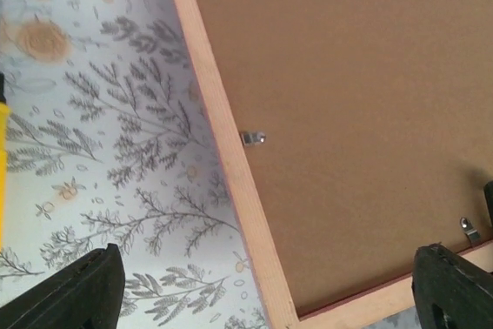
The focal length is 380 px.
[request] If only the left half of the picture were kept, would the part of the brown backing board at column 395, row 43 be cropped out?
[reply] yes
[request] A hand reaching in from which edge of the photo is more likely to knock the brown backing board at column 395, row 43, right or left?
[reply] right
